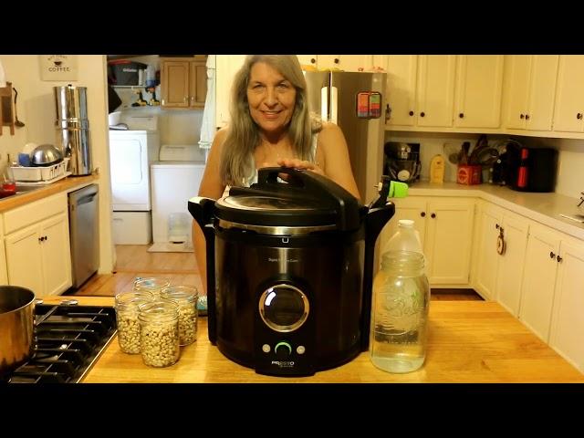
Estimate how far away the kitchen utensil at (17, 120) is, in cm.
408.6
